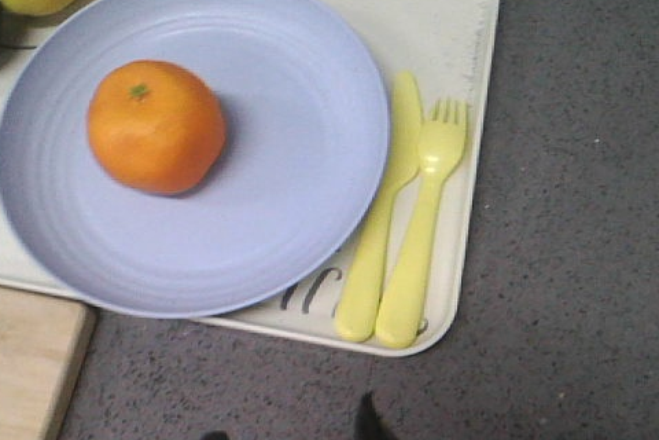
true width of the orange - 7.1 cm
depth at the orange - 34.0 cm
